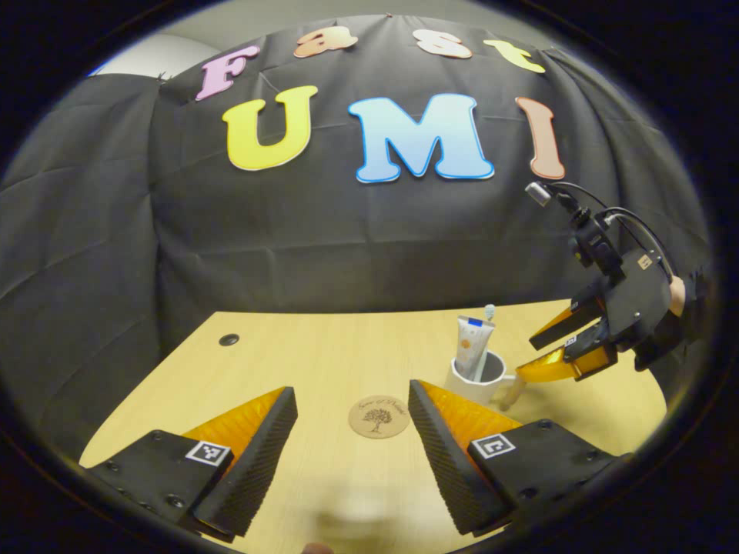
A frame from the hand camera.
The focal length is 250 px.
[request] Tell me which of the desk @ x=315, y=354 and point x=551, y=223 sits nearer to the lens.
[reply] The desk @ x=315, y=354
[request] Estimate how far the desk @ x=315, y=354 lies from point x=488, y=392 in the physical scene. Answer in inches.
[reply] 13.3 in
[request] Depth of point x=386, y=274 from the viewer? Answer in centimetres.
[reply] 74.9 cm
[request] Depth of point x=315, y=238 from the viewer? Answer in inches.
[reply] 28.9 in
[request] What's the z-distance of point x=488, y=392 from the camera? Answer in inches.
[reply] 10.3 in
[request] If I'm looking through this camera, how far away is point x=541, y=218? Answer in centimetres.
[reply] 65.7 cm
